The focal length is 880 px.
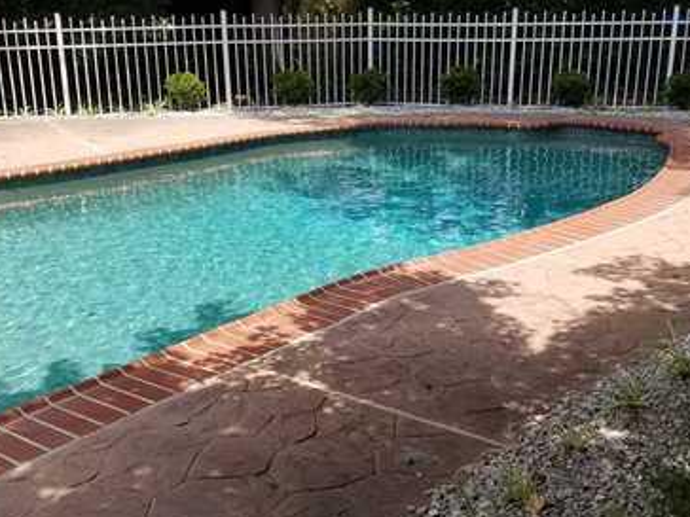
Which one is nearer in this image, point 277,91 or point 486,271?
point 486,271

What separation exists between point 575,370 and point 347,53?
12.6m

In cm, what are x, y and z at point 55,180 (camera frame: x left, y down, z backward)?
(332, -88, -1044)

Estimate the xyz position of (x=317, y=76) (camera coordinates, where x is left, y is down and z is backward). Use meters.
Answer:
(0.49, -3.32, -16.41)

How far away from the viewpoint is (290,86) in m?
15.4

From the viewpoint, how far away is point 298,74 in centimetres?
1541

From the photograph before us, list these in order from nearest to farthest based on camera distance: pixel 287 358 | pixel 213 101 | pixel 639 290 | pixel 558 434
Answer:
1. pixel 558 434
2. pixel 287 358
3. pixel 639 290
4. pixel 213 101

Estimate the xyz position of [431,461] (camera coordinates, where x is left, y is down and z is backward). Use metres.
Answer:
(-0.36, 0.84, -3.57)

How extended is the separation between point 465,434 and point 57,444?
5.81 feet

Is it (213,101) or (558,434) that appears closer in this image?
(558,434)

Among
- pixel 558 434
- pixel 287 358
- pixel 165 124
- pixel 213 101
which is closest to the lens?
pixel 558 434

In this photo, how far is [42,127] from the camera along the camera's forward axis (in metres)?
13.5

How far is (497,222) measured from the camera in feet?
30.1

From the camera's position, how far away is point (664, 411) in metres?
3.80

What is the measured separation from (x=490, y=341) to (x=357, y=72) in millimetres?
11729

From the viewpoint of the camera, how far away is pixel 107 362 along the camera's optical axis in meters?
5.66

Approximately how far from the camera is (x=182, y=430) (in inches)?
153

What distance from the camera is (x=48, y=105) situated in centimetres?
1606

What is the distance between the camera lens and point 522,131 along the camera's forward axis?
13.2 m

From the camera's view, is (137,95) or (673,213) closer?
(673,213)

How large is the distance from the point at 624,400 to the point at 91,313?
4.05 meters

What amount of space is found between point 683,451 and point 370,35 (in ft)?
42.5

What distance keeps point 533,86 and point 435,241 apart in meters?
9.19
